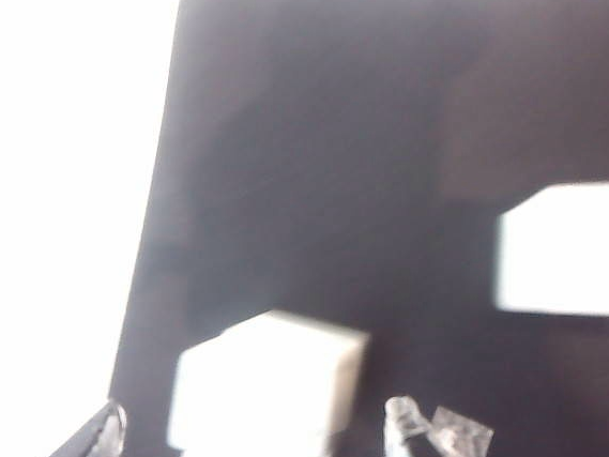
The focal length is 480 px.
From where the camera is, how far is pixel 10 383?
243mm

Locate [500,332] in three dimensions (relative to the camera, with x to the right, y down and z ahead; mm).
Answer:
(72, 38, 180)

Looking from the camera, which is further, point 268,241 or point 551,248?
point 268,241

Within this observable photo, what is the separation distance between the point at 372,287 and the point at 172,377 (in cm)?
9.8

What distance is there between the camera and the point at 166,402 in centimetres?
21.6

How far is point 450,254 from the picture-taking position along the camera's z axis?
7.30 inches

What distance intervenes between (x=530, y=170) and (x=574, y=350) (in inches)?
2.58

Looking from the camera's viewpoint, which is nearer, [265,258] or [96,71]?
[265,258]

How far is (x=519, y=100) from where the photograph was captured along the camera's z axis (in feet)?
0.592

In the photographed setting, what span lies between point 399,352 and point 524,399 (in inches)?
1.82

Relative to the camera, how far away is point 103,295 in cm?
22.9

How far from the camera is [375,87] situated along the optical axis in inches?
7.71

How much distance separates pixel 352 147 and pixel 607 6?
0.102m

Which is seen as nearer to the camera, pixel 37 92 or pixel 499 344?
pixel 499 344

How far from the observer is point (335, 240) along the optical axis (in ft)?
0.648

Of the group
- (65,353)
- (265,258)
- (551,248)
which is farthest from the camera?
(65,353)

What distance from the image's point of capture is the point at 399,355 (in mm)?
189

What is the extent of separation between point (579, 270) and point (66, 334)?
223 mm

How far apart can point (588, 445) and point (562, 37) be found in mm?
145

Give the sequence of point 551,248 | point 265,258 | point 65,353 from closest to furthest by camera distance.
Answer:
1. point 551,248
2. point 265,258
3. point 65,353

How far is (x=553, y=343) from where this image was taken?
17.5 centimetres

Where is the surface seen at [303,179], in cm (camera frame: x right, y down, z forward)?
(0.0, -2.1, 20.2)

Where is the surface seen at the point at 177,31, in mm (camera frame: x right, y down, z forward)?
(-59, -91, 224)
